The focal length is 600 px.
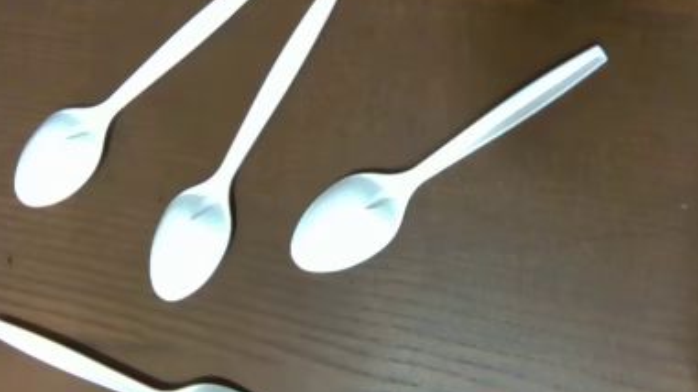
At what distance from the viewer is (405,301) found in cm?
27.5

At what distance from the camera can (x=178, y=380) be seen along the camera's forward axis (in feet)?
0.998

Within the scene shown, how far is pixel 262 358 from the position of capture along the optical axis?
0.293 meters

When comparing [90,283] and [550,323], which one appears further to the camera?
[90,283]

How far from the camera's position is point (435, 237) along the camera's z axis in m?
0.271

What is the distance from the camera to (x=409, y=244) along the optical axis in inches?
10.80

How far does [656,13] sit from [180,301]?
259 millimetres

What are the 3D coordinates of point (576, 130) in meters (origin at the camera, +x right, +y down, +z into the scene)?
(0.101, -0.029, 0.255)

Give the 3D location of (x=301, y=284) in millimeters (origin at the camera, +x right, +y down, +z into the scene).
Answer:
(-22, 43, 288)

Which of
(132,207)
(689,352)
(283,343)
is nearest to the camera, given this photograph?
(689,352)

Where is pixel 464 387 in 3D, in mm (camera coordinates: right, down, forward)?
(54, 89, 267)

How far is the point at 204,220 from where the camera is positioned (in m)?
0.298

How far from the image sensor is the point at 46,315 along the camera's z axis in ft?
1.062

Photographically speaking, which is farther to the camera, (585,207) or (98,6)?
(98,6)

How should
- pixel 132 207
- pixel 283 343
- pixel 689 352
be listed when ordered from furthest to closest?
pixel 132 207
pixel 283 343
pixel 689 352

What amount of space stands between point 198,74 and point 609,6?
19.3 centimetres

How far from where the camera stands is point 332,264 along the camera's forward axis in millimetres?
283

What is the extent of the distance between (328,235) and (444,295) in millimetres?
61

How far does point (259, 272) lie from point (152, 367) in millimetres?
76

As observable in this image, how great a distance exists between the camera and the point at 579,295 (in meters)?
0.254

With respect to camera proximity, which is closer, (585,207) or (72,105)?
(585,207)

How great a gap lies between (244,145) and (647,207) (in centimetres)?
18.8

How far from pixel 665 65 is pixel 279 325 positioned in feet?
0.698
